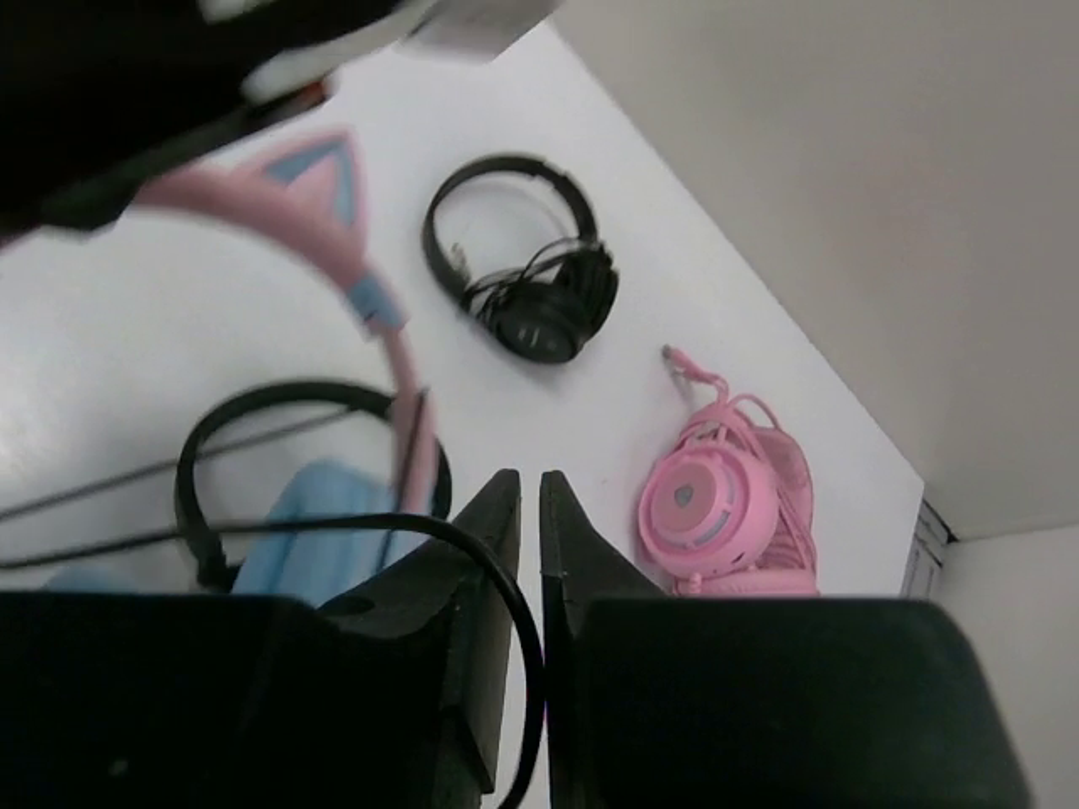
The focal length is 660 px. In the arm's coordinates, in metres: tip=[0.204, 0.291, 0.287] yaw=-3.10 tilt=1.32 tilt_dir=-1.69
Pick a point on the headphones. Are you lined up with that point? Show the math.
Headphones: at (545, 307)
Spot straight below the gripper: (284, 599)
Gap right in the image ≈ 0.136 m
Gap up in the image ≈ 0.205 m
Image right, in the arm's axes = (cos(yaw), sin(yaw)) = (cos(-3.10), sin(-3.10)) = (-0.999, -0.042)
Image up, in the arm's axes = (-sin(yaw), cos(yaw)) = (0.042, -0.999)
Move = gap right × image right + gap up × image up = 0.136 × (-0.999, -0.042) + 0.205 × (0.042, -0.999) = (-0.127, -0.211) m
Target = tip + move = (0.204, 0.291) + (-0.127, -0.211) = (0.077, 0.080) m
Distance to move = √((-0.127)² + (-0.211)²) = 0.246 m
Lined up (within 0.02 m)? 0.246 ≥ 0.02, so no
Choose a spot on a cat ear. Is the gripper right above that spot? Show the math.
Cat ear: at (316, 167)
Spot straight below the gripper: (284, 599)
Gap right in the image ≈ -0.047 m, ignoring height (the point only appears right of the landing spot because of the viewpoint)
Gap up in the image ≈ 0.136 m
Image right, in the arm's axes = (cos(yaw), sin(yaw)) = (cos(-3.10), sin(-3.10)) = (-0.999, -0.042)
Image up, in the arm's axes = (-sin(yaw), cos(yaw)) = (0.042, -0.999)
Move = gap right × image right + gap up × image up = -0.047 × (-0.999, -0.042) + 0.136 × (0.042, -0.999) = (0.053, -0.134) m
Target = tip + move = (0.204, 0.291) + (0.053, -0.134) = (0.257, 0.157) m
Distance to move = √(0.053² + (-0.134)²) = 0.144 m
Lined up (within 0.02 m)? 0.144 ≥ 0.02, so no
